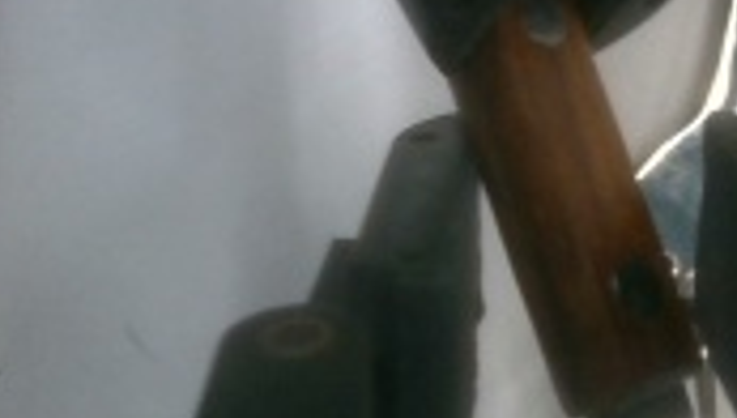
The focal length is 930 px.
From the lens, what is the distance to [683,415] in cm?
8.3

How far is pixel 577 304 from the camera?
8.2 cm

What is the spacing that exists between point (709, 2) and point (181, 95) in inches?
4.05

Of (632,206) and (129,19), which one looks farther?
(129,19)

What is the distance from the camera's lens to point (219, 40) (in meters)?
0.14

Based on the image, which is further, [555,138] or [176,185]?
[176,185]

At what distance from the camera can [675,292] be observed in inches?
3.33

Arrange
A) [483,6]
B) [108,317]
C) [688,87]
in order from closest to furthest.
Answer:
[483,6] → [108,317] → [688,87]

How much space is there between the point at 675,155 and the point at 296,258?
0.07 m

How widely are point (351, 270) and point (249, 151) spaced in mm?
70

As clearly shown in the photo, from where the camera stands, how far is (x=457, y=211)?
0.287 feet

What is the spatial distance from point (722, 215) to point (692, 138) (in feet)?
0.26

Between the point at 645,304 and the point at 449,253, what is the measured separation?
24mm

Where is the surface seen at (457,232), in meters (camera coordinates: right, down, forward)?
(0.008, 0.002, 0.085)

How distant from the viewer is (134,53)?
0.13 m

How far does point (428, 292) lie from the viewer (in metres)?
0.07

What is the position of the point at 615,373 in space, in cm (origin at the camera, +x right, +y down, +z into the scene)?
(2.2, 1.5, 8.1)

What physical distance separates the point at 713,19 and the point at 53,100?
11.9 cm

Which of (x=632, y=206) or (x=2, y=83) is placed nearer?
(x=632, y=206)

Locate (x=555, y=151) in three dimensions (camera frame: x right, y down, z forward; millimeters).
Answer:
(18, -5, 85)

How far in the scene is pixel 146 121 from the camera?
13.2 cm

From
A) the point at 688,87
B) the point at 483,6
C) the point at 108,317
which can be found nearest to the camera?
the point at 483,6

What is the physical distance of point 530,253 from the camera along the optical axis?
0.09 metres
